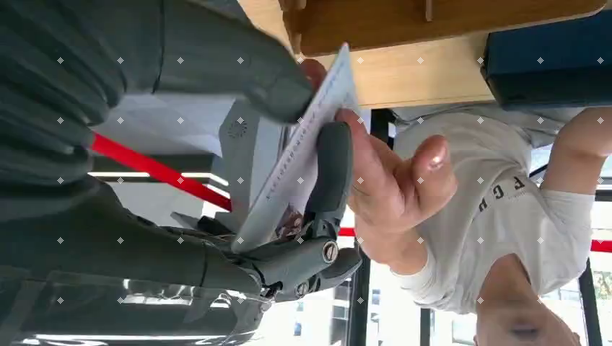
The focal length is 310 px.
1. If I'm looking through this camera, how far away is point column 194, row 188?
approximately 100.8cm
